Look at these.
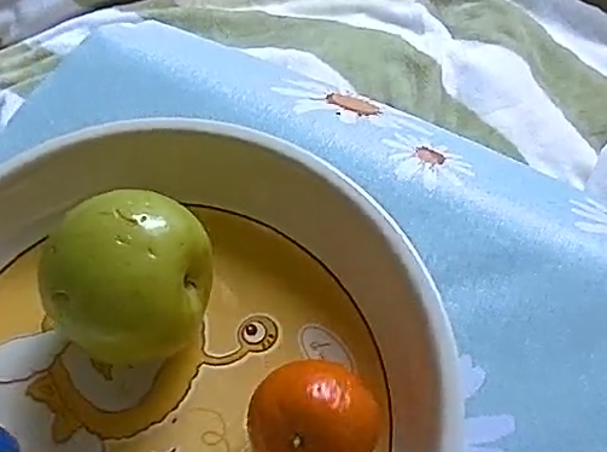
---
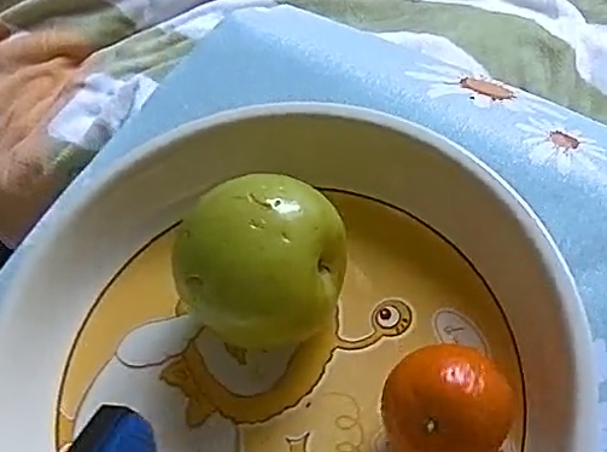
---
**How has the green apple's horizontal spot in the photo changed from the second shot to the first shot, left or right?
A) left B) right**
A)

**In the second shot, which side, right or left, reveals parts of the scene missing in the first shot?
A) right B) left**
B)

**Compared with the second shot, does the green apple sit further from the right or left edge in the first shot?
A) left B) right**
B)

